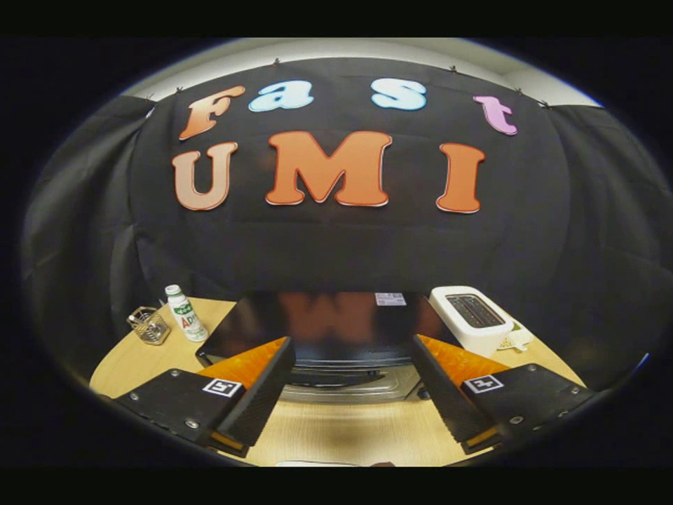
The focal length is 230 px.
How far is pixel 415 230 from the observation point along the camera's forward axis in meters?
0.66

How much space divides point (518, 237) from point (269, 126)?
3.083 ft

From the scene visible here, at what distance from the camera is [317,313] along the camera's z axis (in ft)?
1.23

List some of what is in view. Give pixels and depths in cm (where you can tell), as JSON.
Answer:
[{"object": "silver handle bar", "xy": [346, 365], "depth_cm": 24.5}, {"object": "wire basket", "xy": [148, 325]}, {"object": "white slot toaster", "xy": [474, 319], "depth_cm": 38.3}, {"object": "green label", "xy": [184, 311], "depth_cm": 43.8}, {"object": "black toaster oven", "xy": [325, 326], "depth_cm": 33.4}]

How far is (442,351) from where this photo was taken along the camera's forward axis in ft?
0.37

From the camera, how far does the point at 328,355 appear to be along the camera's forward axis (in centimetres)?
26.3

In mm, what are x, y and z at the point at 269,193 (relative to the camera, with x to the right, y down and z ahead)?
(-206, -208, 659)

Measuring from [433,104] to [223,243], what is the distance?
878 millimetres

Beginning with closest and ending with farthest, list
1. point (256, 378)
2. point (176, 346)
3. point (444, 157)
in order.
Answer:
point (256, 378)
point (176, 346)
point (444, 157)

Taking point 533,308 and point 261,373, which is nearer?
point 261,373

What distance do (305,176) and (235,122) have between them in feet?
1.14

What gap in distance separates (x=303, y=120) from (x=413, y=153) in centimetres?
34.9

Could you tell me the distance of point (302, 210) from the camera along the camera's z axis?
67.1 centimetres

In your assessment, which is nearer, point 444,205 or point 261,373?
point 261,373

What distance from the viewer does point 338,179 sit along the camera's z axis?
632mm

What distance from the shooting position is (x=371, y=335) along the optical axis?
30.9 centimetres

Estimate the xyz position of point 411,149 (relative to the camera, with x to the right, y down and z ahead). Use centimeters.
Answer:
(21.4, -35.1, 58.1)

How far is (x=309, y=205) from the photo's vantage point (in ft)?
2.18
